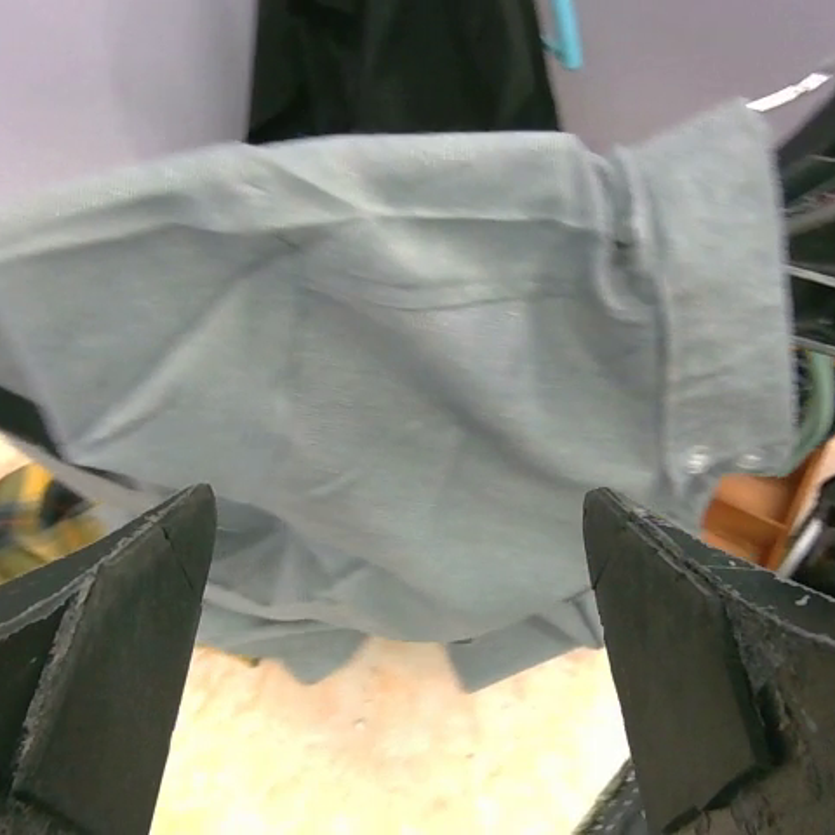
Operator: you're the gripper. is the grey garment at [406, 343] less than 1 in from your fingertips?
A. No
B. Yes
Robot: A. No
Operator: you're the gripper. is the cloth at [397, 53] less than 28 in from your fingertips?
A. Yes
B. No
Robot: A. Yes
